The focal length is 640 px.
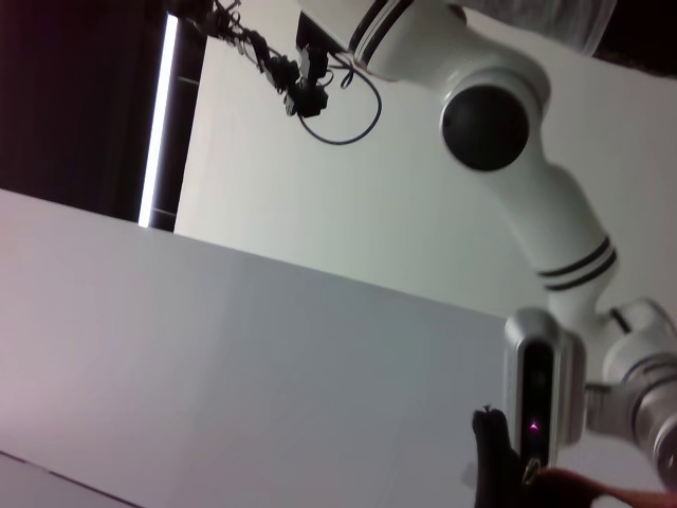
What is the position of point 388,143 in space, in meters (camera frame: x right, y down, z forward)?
(0.145, -0.288, 1.632)

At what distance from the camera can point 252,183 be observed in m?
1.796

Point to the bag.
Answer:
(495, 466)

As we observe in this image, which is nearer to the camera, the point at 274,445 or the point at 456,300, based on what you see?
the point at 274,445

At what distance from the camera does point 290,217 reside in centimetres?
174.7

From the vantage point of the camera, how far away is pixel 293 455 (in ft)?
2.729

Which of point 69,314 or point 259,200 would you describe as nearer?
point 69,314

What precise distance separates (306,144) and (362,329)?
3.188 ft

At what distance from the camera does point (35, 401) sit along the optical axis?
3.145 feet

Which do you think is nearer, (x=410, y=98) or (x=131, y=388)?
(x=131, y=388)

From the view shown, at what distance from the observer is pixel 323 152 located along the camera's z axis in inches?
67.00

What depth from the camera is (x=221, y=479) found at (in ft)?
2.794

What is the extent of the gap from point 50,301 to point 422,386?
0.571 meters

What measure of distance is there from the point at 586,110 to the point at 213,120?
38.78 inches

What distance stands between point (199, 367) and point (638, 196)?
3.514 ft

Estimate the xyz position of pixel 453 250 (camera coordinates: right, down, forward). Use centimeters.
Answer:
(30.1, -1.7, 159.3)

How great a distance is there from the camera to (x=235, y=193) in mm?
1821

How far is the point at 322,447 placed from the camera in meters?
0.825
